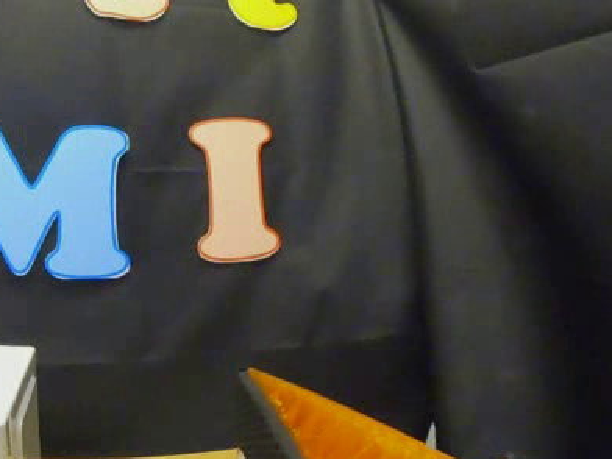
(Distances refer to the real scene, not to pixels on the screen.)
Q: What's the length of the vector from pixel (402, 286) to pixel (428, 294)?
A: 0.096 meters
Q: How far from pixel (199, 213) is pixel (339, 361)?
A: 0.423 meters
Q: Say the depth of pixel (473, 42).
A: 0.736 meters
